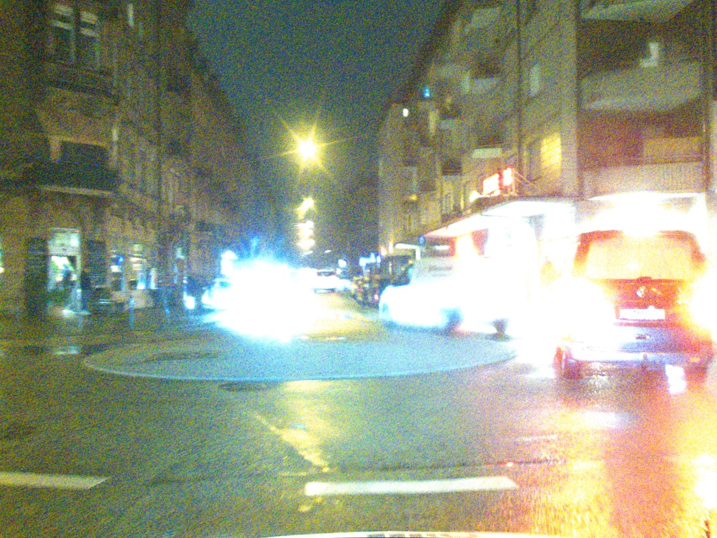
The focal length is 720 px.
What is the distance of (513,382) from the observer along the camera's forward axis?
9465mm

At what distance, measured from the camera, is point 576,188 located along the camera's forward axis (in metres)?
22.5

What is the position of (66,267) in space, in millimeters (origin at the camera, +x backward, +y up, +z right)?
(-29405, 67, -11634)

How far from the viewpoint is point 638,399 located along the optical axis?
337 inches

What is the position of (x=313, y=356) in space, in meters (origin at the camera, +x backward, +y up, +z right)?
(-11.83, -1.36, -0.72)

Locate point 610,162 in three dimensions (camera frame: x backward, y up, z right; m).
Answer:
(-22.65, 3.22, 8.00)

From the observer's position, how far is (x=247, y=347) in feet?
43.9

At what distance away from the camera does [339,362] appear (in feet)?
37.1

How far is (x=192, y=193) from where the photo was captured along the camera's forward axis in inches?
1995

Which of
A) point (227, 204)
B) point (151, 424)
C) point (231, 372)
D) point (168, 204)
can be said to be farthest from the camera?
point (227, 204)

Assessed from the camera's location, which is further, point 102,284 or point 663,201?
point 102,284

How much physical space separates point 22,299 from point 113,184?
531 cm

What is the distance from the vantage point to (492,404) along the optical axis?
318 inches

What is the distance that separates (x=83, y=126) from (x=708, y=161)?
21682 millimetres

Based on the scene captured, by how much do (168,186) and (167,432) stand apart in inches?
1414

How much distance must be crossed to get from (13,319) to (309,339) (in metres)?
16.4

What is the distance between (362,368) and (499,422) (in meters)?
3.61

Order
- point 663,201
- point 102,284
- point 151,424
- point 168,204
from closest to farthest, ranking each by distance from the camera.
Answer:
point 151,424 < point 663,201 < point 102,284 < point 168,204

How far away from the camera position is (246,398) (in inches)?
338

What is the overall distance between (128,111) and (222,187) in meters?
26.4

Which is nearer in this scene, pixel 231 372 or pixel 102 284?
pixel 231 372

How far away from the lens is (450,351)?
12.6m

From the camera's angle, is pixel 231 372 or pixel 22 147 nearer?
pixel 231 372
